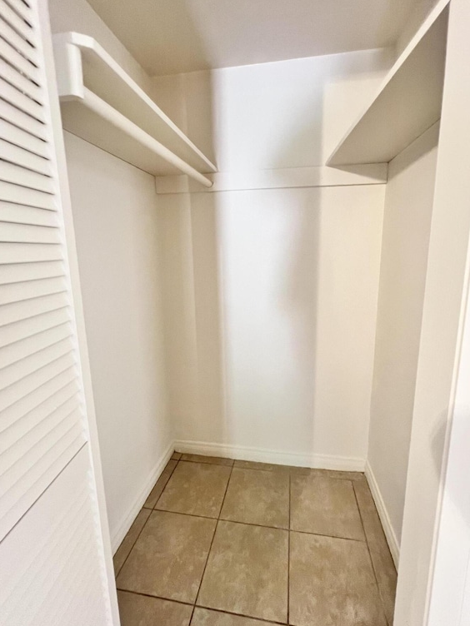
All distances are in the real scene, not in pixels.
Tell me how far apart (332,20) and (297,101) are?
36 centimetres

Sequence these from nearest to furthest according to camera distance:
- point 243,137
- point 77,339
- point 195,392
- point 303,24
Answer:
1. point 77,339
2. point 303,24
3. point 243,137
4. point 195,392

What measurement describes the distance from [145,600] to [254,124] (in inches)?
88.7

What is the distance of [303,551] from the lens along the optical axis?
1.49 meters

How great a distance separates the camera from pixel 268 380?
1958 millimetres

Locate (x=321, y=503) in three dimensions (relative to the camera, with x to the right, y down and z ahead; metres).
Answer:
(0.47, 1.03, 1.74)

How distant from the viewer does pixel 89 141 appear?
122 cm

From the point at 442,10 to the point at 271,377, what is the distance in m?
1.70

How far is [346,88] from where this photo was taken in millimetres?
1516

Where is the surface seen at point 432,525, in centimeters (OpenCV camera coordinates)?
(43, 46, 69)

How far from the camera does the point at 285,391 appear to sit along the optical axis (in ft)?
6.41

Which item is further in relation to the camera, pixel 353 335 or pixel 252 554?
pixel 353 335

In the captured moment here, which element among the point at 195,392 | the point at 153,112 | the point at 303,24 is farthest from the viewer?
the point at 195,392

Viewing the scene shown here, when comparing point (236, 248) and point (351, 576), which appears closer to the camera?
point (351, 576)

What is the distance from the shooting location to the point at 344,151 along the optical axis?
1383mm

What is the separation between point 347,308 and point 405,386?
0.55 meters

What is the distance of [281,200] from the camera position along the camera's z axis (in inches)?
66.5

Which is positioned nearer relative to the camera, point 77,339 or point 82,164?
point 77,339

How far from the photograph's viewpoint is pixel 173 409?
2.15 m

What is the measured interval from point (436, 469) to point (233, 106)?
1.81 m

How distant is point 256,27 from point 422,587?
78.4 inches

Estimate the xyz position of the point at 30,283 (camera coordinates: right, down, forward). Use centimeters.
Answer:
(-41, -6, 64)

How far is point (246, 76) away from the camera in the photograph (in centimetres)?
160
